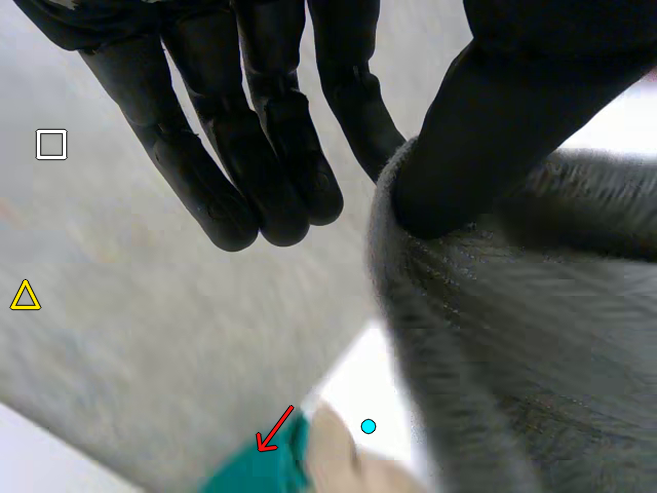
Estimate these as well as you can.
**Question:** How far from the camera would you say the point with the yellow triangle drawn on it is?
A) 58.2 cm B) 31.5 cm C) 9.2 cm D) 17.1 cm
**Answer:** A

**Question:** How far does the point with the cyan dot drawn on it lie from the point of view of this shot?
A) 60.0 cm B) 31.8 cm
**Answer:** A

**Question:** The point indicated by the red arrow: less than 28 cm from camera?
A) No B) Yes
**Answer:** A

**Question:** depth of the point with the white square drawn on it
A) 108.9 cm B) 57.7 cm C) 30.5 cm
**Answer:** B

